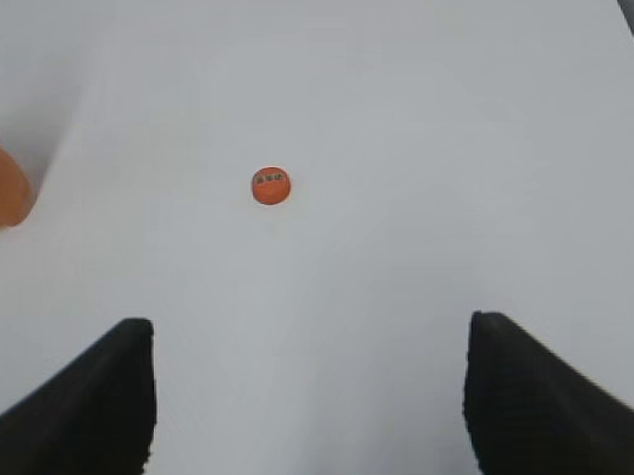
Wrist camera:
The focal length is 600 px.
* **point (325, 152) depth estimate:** 48.7 centimeters.
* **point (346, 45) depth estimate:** 56.7 centimeters.
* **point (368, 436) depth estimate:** 35.3 centimeters.
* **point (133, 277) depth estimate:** 42.2 centimeters.
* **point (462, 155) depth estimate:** 48.0 centimeters.
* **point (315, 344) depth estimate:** 38.8 centimeters.
